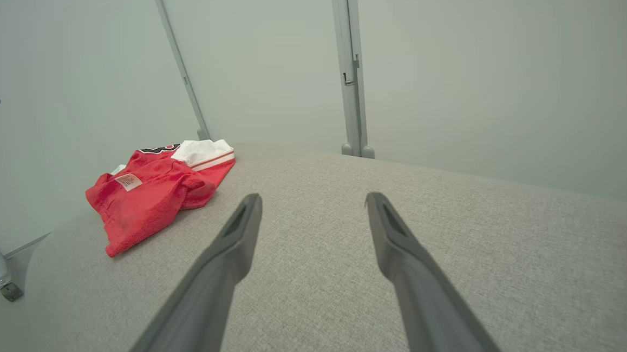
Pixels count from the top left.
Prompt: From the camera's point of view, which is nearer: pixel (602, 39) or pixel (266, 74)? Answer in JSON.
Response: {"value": "pixel (602, 39)"}

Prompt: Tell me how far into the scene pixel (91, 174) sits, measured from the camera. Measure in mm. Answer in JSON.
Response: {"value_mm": 1078}

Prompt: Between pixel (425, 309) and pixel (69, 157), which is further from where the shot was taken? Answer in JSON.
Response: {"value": "pixel (69, 157)"}

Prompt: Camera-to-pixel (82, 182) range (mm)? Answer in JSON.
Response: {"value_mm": 1065}

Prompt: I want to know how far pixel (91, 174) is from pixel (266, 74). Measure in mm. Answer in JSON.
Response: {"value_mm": 861}

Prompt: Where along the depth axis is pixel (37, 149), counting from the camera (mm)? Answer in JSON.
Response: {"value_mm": 949}

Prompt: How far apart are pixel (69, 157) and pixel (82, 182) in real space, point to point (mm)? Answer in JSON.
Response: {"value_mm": 113}

